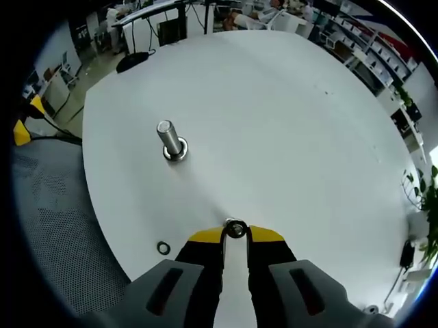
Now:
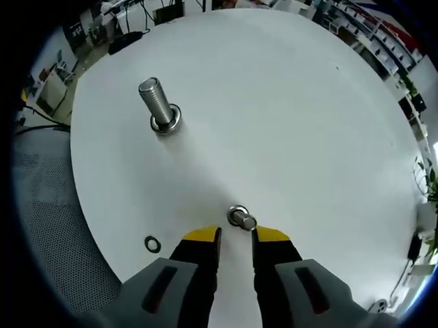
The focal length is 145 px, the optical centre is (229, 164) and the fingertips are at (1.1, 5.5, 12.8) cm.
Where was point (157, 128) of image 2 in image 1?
[169, 157]
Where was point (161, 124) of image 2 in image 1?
[172, 154]
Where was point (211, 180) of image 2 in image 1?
[213, 199]
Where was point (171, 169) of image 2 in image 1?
[180, 190]
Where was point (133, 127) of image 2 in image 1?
[143, 150]
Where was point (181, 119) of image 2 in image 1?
[188, 150]
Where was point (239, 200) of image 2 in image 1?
[236, 215]
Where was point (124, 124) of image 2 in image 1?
[137, 148]
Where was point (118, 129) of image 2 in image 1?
[131, 151]
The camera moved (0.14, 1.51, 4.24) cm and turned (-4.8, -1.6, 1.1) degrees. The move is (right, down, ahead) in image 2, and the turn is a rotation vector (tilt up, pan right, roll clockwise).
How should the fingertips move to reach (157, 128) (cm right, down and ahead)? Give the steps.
Match in image 1: (169, 157)
Lens distortion: too large to triangulate
Estimated depth ~ 13.7 cm
Right of the camera ~ -7.6 cm
Down from the camera ~ -3.7 cm
Offset = (right, down, depth) - fingertips = (-7.6, -3.7, 13.7) - (1.1, 5.5, 12.8) = (-8.7, -9.2, 0.9) cm
Would the fingertips close on that exact spot? no
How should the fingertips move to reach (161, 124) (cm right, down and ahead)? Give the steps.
Match in image 1: (172, 154)
Lens distortion: too large to triangulate
Estimated depth ~ 13.6 cm
Right of the camera ~ -7.1 cm
Down from the camera ~ -4.1 cm
Offset = (right, down, depth) - fingertips = (-7.1, -4.1, 13.6) - (1.1, 5.5, 12.8) = (-8.2, -9.6, 0.8) cm
Would the fingertips close on that exact spot? no
